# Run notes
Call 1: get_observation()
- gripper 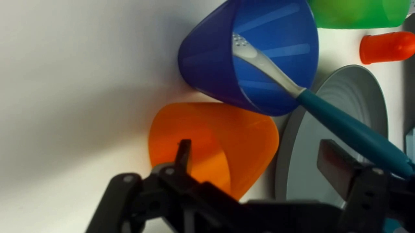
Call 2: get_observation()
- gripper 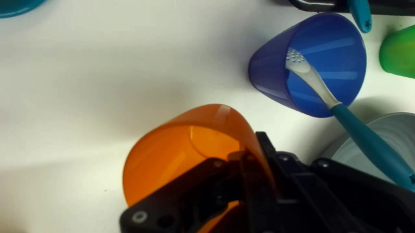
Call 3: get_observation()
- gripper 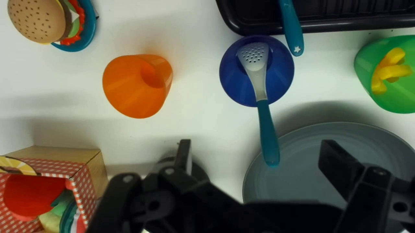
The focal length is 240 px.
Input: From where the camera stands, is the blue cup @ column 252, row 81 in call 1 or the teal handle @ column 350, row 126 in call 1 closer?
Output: The teal handle is in front.
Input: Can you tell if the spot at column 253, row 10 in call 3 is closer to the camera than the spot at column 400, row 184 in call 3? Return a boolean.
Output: false
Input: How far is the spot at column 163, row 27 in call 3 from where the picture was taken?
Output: 32.3 centimetres, roughly.
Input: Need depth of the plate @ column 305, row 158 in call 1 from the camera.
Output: Close to 30.1 centimetres.
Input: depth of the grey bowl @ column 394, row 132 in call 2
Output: I'd estimate 30.9 centimetres.
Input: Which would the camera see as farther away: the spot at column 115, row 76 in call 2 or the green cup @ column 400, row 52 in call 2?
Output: Looks like the green cup @ column 400, row 52 in call 2.
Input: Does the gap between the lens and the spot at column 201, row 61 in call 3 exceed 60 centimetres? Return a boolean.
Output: false
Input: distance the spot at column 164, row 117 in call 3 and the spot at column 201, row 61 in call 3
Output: They're about 11.1 centimetres apart.
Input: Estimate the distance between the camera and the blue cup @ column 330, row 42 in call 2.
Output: Close to 20.3 centimetres.
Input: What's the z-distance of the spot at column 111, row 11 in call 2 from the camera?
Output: 19.8 centimetres, roughly.
